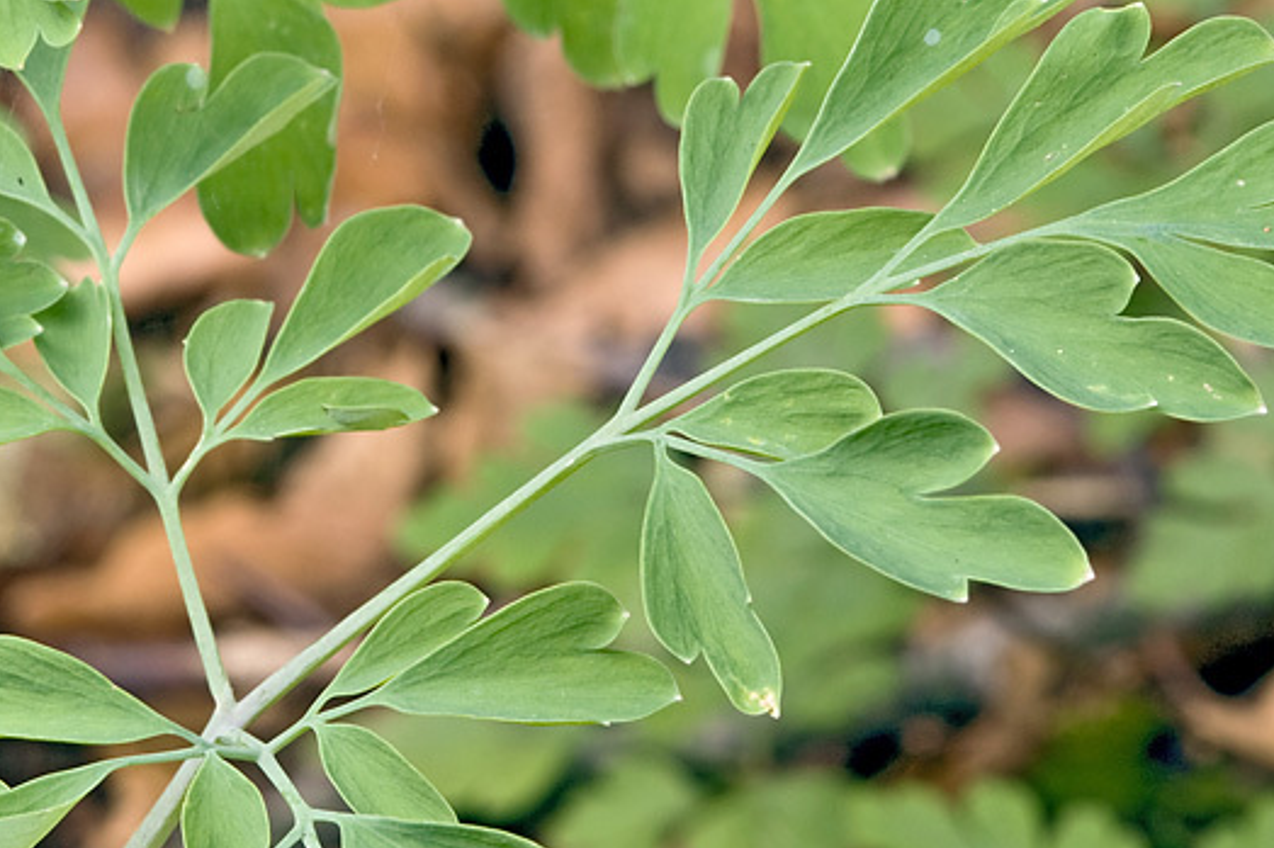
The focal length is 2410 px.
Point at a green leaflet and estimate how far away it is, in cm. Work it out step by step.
Location: (1090, 334)
Edges: (903, 297), (1263, 409)
Apparent span = √((1263 - 903)² + (409 - 297)²) = 377 px
Actual span ≈ 2.2 cm
Distance = focal length × actual span / apparent span = 2410 × 2.2 / 377 = 14.1 cm
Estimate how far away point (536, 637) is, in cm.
14.1
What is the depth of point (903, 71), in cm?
14.6
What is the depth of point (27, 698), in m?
0.142
